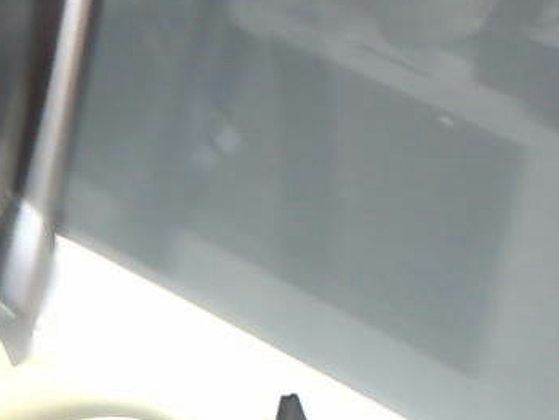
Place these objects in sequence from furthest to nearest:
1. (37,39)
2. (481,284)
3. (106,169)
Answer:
1. (106,169)
2. (481,284)
3. (37,39)

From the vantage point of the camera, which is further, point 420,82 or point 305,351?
point 305,351

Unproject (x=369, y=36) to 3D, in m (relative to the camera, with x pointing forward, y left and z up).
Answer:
(0.312, -0.039, 0.076)

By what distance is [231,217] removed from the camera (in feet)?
1.264

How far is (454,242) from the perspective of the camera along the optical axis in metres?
0.348

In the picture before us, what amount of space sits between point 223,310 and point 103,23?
169mm

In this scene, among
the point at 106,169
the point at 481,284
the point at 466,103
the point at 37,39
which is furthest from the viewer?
the point at 106,169

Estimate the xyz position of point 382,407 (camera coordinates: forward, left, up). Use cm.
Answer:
(40.6, -5.6, -10.7)

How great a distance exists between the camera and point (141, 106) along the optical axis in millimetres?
372

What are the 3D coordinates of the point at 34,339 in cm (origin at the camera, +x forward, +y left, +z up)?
(36.6, 11.7, -6.1)

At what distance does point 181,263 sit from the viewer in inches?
16.30

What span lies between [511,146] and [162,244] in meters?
0.198

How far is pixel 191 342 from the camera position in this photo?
0.411 meters

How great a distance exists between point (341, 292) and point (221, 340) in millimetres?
77

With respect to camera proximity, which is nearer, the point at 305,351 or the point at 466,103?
the point at 466,103

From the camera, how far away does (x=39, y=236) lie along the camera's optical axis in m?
0.333

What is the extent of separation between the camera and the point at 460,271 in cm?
35.4

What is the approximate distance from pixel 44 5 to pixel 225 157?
0.408ft

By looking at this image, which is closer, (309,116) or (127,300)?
(309,116)

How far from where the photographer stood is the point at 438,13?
0.297 m

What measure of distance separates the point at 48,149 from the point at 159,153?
3.18 inches

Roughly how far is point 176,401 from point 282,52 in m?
0.265

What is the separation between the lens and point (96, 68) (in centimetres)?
37.1
